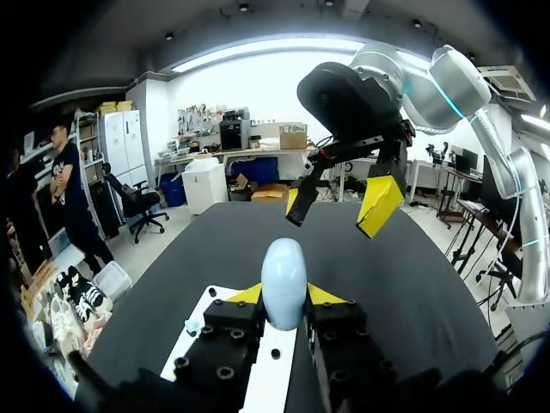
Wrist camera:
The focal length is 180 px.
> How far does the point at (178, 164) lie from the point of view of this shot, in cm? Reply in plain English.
Seen from the camera, the point at (178, 164) lies at a depth of 298.2 cm.
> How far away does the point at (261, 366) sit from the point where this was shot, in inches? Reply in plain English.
From the lens, the point at (261, 366) is about 6.3 in away.
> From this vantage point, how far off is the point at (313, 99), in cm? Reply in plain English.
The point at (313, 99) appears at a camera distance of 15.5 cm.
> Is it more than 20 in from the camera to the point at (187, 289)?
No.
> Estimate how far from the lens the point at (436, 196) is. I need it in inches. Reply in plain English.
Measured from the camera, the point at (436, 196) is 103.6 in away.
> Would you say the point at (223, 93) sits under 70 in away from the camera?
No.
